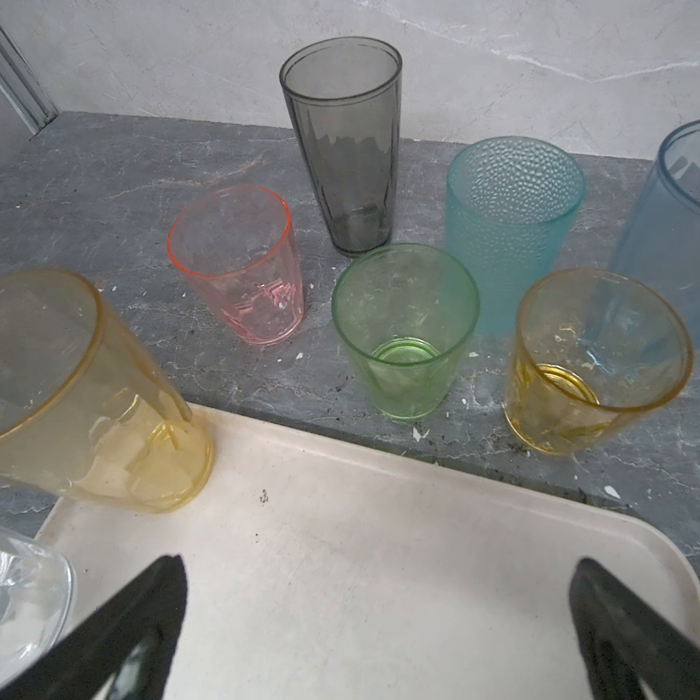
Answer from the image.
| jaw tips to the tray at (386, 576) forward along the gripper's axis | 3.5 in. |
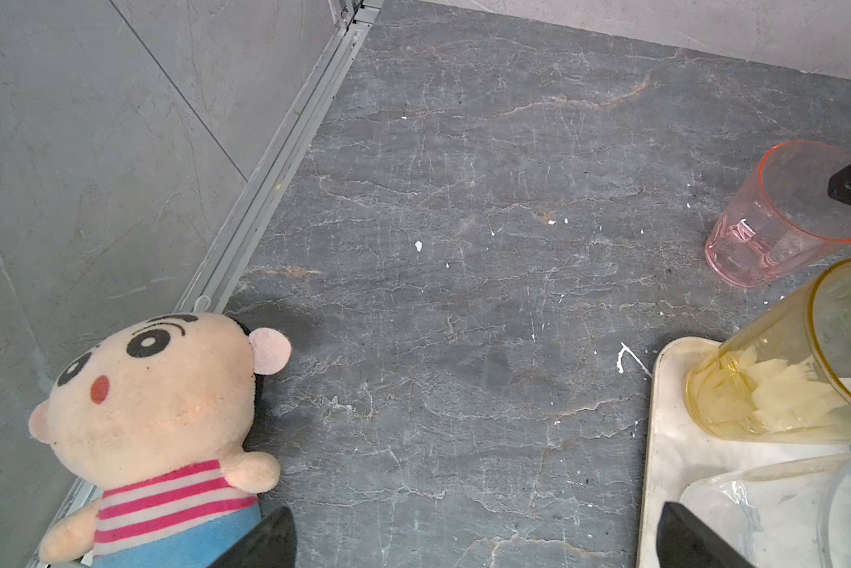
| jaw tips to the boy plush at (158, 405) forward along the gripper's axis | 4.3 in. |
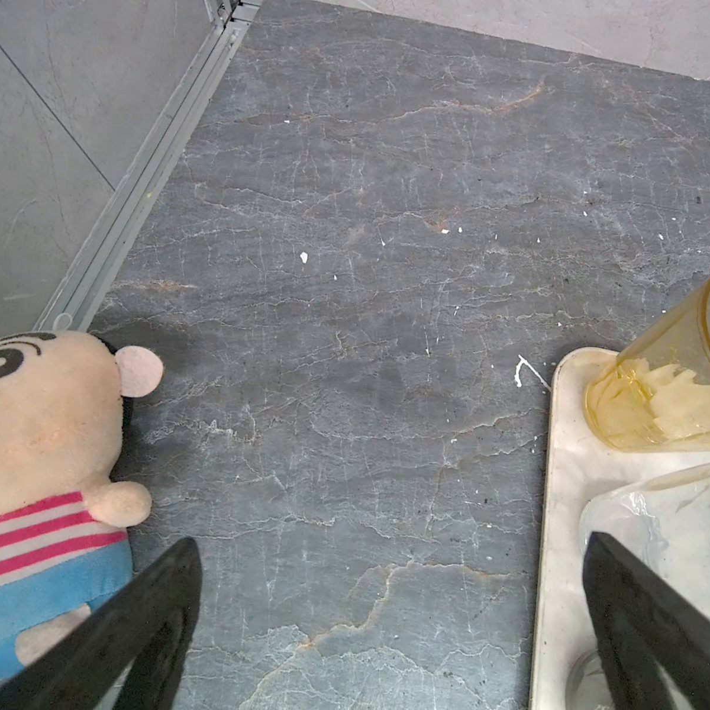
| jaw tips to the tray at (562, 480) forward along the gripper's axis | 5.9 in. |
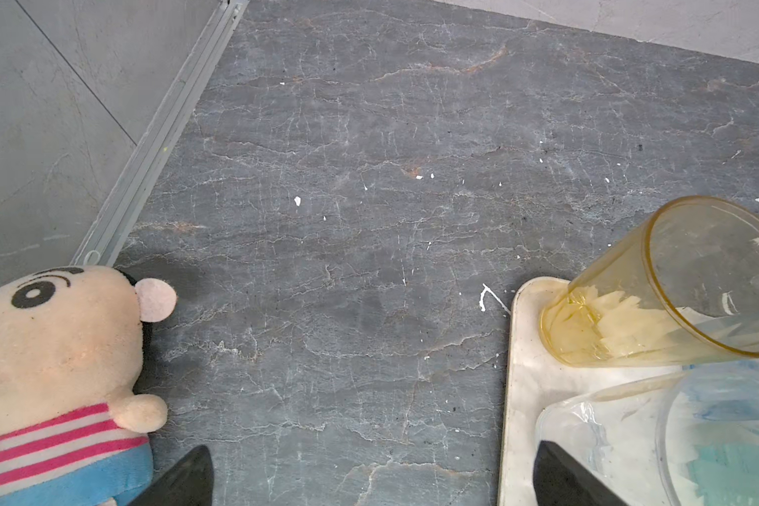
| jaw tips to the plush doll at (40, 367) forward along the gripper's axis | 3.6 in. |
